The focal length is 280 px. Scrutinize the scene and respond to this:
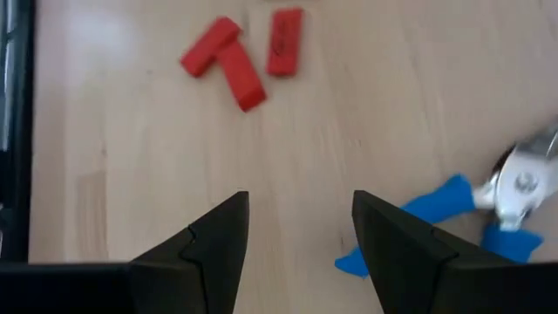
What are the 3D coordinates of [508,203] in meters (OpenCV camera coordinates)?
(0.104, 0.022, 0.127)

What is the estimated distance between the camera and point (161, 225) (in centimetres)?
20.4

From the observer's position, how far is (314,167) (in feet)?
0.569

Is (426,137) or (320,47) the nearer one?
(426,137)

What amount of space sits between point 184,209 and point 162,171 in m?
0.035

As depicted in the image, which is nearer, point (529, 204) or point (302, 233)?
point (529, 204)

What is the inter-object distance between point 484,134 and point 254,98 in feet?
0.442

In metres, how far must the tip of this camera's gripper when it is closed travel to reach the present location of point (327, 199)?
0.062

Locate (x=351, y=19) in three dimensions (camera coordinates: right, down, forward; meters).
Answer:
(0.048, -0.087, 0.181)

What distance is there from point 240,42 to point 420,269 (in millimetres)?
187

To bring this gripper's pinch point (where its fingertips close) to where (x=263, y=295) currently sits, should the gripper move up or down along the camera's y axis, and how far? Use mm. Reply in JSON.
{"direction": "down", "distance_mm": 66}

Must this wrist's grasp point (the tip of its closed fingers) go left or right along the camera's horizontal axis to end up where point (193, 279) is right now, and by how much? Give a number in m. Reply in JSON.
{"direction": "left", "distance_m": 0.027}

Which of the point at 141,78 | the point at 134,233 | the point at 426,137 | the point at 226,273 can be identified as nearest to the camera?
the point at 226,273

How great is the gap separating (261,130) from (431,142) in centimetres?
10.1

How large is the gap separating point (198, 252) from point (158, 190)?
6.51 inches

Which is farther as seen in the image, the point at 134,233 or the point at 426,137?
the point at 134,233

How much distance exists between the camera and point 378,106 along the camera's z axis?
167 mm

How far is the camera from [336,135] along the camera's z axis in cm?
17.2

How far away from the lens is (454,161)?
0.149 meters

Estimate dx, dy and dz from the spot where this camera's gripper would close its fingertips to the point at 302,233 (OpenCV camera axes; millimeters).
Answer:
(4, 28, 60)

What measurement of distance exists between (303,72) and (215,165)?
86 mm

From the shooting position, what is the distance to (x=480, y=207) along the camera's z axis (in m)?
0.133

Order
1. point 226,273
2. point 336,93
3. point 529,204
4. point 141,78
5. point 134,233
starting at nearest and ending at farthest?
point 226,273, point 529,204, point 336,93, point 134,233, point 141,78

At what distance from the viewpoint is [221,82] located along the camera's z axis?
207 mm

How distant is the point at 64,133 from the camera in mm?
256

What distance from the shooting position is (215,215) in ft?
0.266

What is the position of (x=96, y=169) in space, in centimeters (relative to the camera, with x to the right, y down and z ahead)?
(-15.2, 1.2, 23.5)
